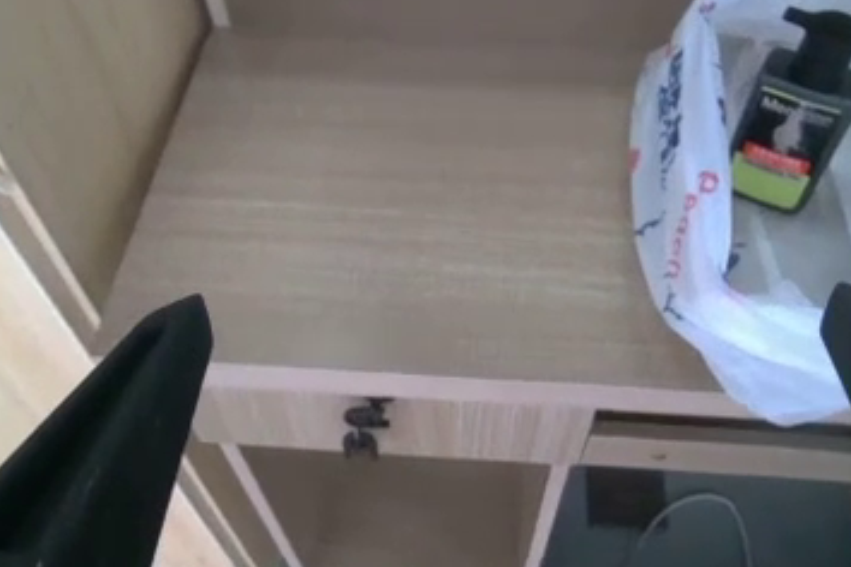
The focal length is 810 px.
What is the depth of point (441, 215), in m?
0.548
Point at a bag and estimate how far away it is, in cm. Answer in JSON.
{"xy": [736, 308], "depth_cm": 40.9}
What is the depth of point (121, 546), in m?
0.096
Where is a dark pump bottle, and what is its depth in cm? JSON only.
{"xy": [811, 87], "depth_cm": 47.7}
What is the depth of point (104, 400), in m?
0.104
